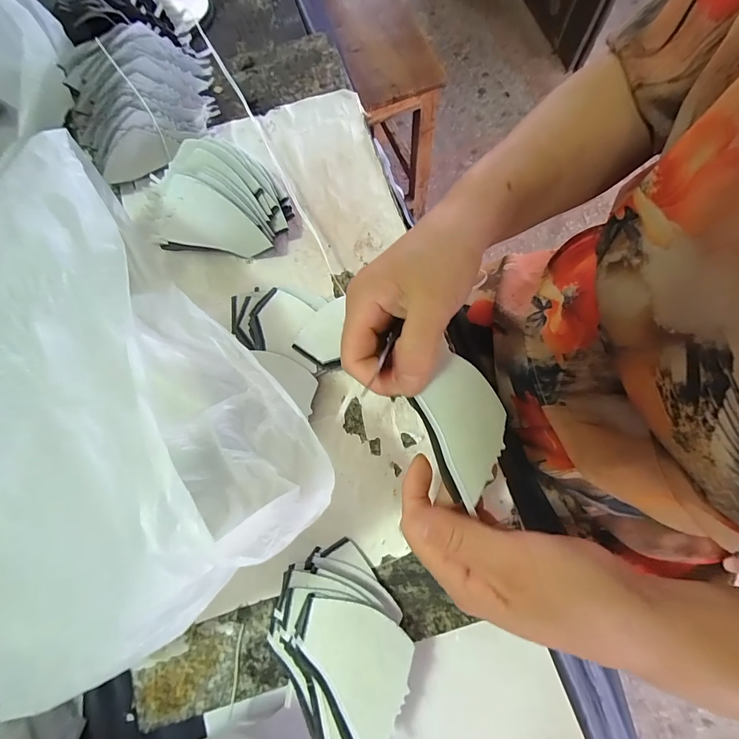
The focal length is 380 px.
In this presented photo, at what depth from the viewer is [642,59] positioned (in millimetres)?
246

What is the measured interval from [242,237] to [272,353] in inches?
4.22

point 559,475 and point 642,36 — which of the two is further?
point 559,475

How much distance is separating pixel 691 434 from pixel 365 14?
102.1cm

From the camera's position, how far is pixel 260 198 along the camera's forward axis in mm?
320

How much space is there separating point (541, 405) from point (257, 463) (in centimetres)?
28.0

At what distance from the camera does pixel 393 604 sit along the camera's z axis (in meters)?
0.265

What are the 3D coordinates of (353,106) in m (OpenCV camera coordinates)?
(-0.017, -0.275, 0.400)

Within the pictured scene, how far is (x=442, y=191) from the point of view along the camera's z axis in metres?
1.191

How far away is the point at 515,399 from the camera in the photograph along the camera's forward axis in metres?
0.417

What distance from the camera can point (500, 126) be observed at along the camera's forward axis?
1.312m

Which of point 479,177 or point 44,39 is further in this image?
point 44,39

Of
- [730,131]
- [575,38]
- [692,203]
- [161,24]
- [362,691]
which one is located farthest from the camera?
[575,38]

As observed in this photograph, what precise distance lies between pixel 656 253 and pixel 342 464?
259 mm

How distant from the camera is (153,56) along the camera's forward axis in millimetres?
341

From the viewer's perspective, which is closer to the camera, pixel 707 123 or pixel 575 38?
pixel 707 123

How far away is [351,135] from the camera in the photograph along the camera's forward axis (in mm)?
390

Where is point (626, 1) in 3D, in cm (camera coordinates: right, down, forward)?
(95.9, -137.4, 143.1)

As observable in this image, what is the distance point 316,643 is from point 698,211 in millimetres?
340

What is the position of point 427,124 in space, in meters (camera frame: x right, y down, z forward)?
(0.123, -0.520, 0.815)

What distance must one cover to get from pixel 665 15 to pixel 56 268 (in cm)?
38.6

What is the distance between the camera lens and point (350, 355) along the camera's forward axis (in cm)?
22.6

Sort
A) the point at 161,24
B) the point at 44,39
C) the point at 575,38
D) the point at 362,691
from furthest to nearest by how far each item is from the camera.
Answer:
1. the point at 575,38
2. the point at 161,24
3. the point at 44,39
4. the point at 362,691
